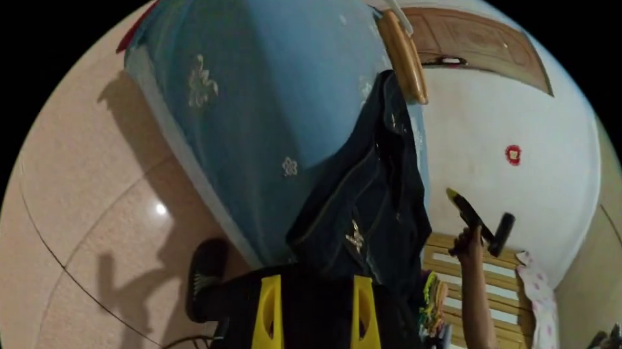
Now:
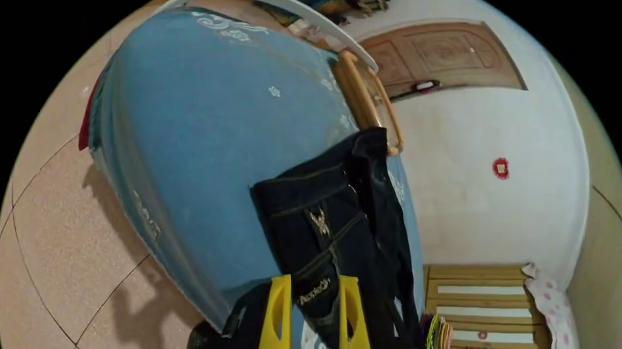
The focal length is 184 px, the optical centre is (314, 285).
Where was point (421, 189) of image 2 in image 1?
[430, 155]
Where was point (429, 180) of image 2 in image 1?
[439, 148]
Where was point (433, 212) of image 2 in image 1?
[439, 180]
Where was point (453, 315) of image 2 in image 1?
[445, 281]
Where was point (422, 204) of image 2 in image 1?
[429, 170]
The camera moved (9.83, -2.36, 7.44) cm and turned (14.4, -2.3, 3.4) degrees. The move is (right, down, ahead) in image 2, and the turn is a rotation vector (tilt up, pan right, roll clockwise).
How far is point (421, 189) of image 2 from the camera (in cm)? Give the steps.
Same point in image 1: (430, 155)
Lens distortion: too large to triangulate
Depth by eye ≈ 244.0 cm
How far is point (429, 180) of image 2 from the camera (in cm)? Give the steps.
Same point in image 1: (439, 148)
Lens distortion: too large to triangulate
Depth by eye ≈ 227.0 cm
